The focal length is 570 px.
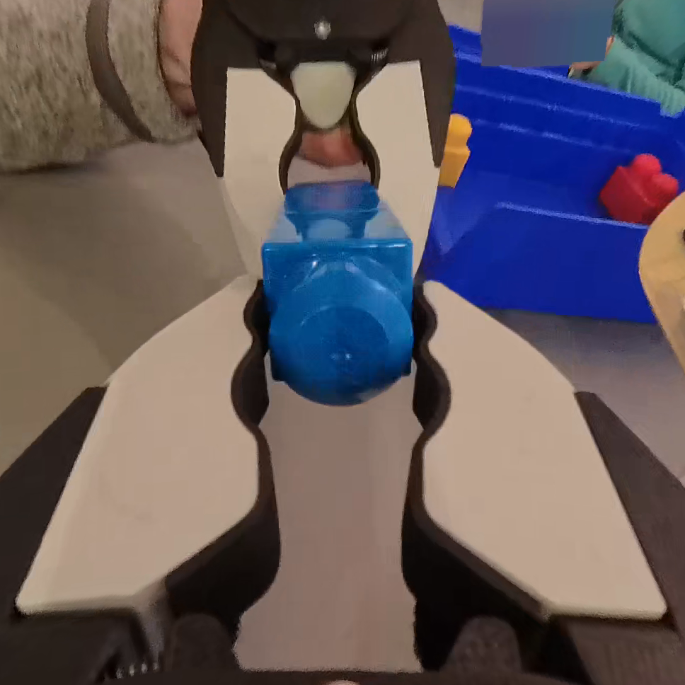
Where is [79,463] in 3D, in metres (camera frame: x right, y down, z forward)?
(-0.037, 0.017, 0.080)

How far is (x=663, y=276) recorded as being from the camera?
0.738 feet

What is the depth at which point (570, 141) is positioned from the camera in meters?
0.550

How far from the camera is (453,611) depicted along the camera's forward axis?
0.245 feet

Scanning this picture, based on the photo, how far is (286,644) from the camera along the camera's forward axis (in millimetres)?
256

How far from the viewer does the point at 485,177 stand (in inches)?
22.09

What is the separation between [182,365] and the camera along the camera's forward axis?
0.099m

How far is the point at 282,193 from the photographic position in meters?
0.210

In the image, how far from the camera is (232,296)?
0.386 feet

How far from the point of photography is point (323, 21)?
0.206 m
